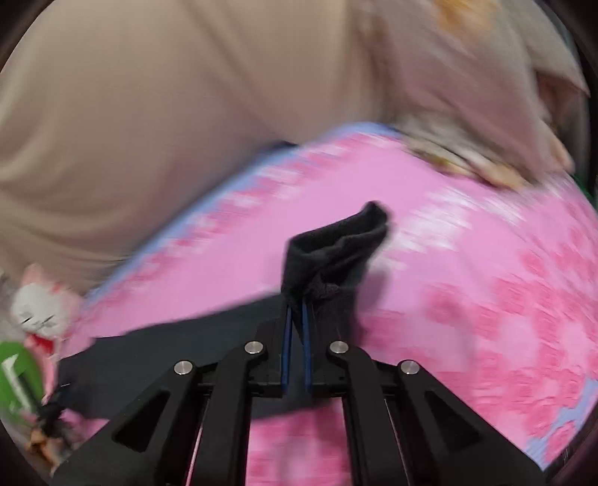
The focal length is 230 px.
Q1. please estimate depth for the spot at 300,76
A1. 37.2 centimeters

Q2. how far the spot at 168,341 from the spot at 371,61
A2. 59.2 centimeters

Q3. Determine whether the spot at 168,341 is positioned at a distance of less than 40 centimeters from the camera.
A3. Yes

